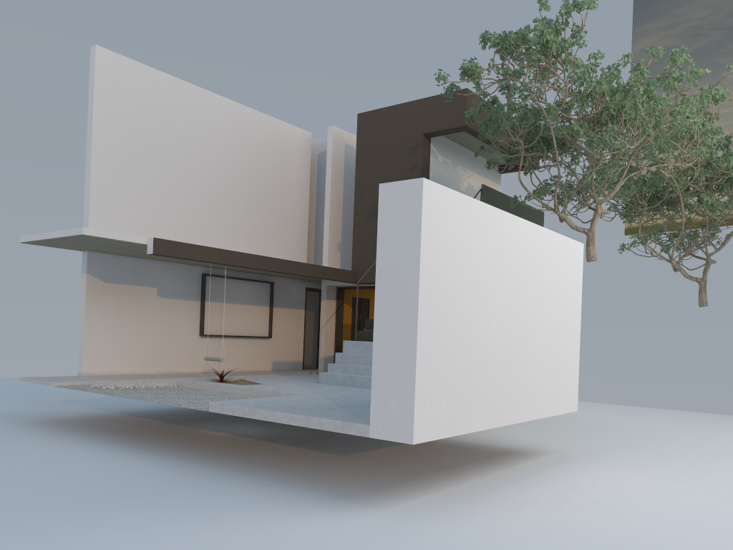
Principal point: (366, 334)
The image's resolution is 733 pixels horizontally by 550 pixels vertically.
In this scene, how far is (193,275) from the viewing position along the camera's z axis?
42.1 feet

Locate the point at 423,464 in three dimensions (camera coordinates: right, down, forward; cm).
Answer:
(71, 163, 794)

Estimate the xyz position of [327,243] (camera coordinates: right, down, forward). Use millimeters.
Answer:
(-918, -2138, 14866)

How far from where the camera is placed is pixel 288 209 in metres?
14.9

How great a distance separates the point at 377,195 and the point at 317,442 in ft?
20.9

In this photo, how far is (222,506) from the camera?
18.6 ft

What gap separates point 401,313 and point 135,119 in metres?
8.47

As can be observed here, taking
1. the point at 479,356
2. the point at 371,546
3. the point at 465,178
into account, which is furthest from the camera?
the point at 465,178

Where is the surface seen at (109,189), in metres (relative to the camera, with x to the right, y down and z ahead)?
(-4.61, -2.61, 11.35)

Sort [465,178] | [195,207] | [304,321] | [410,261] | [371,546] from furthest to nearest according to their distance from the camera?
1. [304,321]
2. [465,178]
3. [195,207]
4. [410,261]
5. [371,546]

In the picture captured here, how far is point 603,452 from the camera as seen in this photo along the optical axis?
9.29 meters

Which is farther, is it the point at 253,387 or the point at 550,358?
the point at 253,387

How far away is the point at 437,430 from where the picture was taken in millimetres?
5889

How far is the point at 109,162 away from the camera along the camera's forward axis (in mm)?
11322

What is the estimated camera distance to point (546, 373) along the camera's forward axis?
7.97 m

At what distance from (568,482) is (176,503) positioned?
4311 mm

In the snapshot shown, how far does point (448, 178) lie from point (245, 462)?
8.56 metres

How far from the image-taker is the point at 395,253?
5743 millimetres

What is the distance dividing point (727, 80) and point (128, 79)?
18269mm

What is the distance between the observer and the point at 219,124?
13243 mm

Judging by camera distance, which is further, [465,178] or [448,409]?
[465,178]

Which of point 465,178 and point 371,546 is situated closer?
point 371,546

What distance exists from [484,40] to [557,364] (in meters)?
5.30
